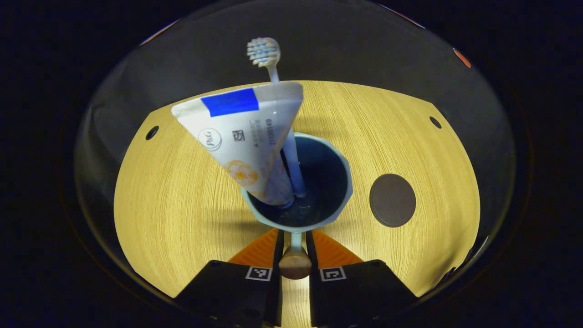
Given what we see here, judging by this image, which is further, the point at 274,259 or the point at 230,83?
the point at 230,83

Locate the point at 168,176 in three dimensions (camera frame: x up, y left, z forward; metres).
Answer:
(-0.023, 0.259, 0.225)

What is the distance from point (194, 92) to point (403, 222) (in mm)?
613

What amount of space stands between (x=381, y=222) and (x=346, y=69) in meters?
0.407

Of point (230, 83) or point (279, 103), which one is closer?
point (279, 103)

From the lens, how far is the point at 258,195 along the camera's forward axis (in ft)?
0.322

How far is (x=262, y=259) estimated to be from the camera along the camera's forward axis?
0.084 metres

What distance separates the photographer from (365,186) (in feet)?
0.696

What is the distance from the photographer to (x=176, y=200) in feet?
0.664

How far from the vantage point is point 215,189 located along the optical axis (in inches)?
8.51

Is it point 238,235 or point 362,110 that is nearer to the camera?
point 238,235

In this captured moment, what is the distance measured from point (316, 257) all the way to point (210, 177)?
0.717 ft

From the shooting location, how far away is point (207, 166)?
236 mm

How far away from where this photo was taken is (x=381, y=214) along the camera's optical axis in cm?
18.9

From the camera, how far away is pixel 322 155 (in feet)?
0.497

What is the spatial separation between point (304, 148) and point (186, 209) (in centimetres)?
23.1

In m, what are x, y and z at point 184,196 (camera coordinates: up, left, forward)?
(-0.061, 0.196, 0.207)

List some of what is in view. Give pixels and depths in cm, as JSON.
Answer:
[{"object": "pale blue cup", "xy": [340, 182], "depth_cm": 13.4}, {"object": "wooden desktop", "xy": [173, 200], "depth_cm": 20.1}]
